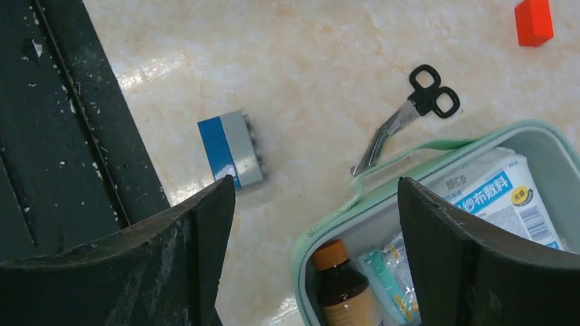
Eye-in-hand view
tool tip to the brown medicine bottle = 15.0 cm.
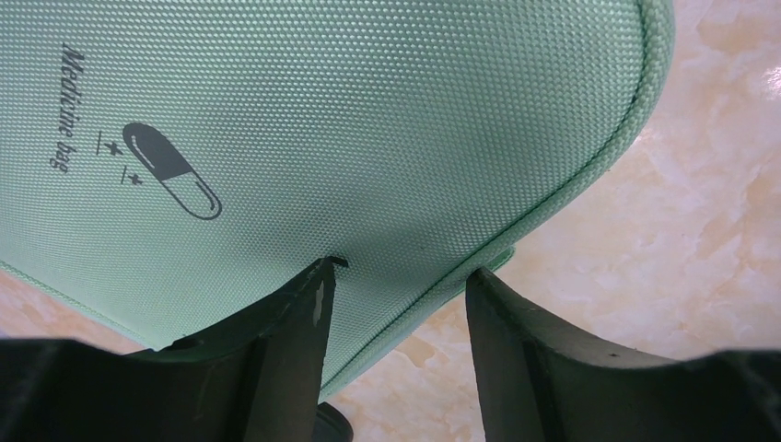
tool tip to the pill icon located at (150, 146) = 9.6 cm.
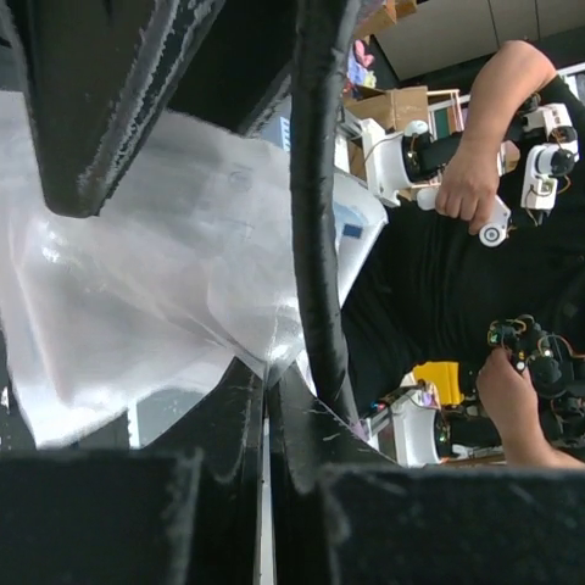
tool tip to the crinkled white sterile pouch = 4.3 cm.
